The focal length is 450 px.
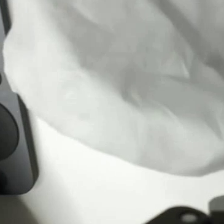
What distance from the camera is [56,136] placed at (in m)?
0.260

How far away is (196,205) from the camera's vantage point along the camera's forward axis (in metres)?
0.256

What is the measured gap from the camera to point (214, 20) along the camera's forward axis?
0.205 metres

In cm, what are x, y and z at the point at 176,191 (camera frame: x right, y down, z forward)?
(3.7, 4.6, 25.6)

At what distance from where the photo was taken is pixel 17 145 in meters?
0.259

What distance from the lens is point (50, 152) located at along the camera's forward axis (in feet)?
0.869

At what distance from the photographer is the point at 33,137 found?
26.4 centimetres

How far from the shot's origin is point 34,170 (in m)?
0.267

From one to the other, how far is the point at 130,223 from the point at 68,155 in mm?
56

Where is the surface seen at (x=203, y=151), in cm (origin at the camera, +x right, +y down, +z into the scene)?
(3.3, 1.4, 16.1)

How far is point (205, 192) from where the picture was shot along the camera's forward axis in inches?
9.93
